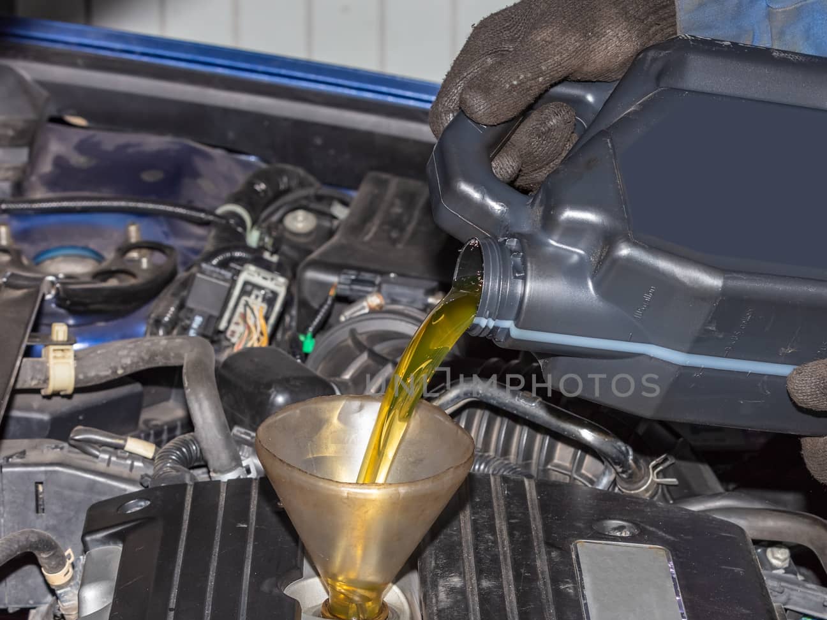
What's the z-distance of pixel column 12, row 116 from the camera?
49.9 in
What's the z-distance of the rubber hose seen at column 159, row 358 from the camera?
39.4 in
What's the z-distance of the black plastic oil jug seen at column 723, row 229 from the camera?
33.3 in
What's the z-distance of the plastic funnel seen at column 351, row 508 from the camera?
29.3 in
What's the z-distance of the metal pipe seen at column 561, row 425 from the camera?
37.6 in
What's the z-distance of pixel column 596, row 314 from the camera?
33.1 in
